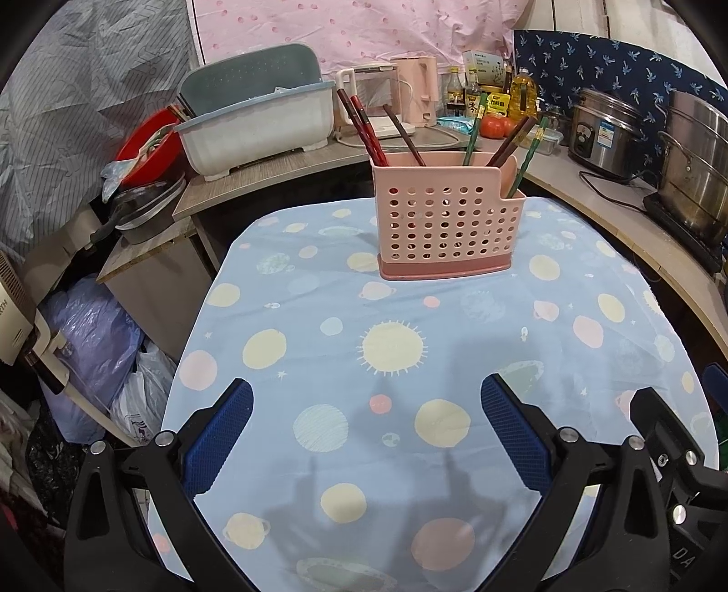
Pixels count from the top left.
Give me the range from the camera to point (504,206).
28.8cm from the camera.

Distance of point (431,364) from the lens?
26.1cm, roughly.

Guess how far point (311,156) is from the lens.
It's 60.9cm away.

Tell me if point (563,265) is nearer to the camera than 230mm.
no

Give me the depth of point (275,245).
Roughly 44.2cm from the viewpoint.

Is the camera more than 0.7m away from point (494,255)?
no

